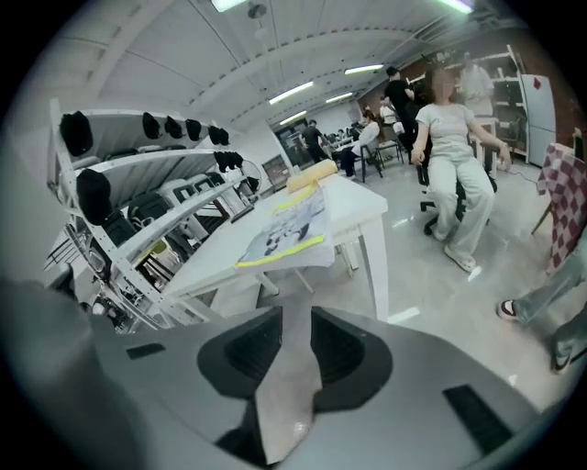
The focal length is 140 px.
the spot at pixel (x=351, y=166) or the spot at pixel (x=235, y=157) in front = The spot at pixel (x=235, y=157).
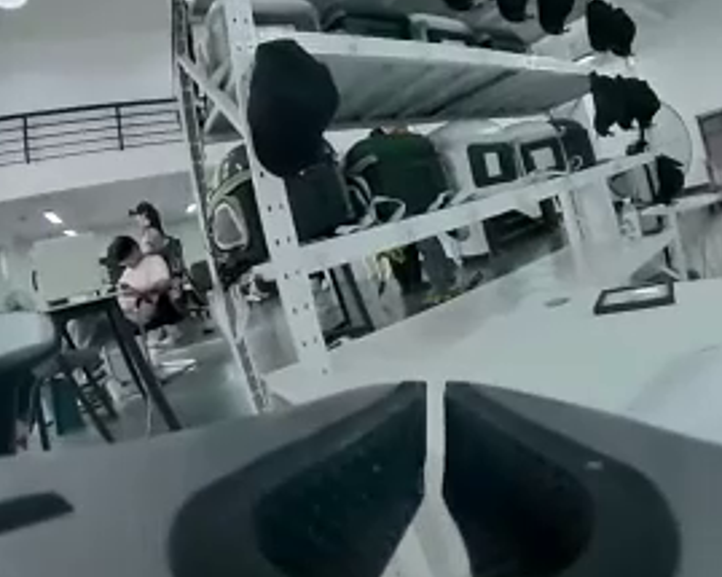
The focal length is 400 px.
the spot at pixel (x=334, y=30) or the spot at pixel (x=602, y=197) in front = The spot at pixel (x=334, y=30).
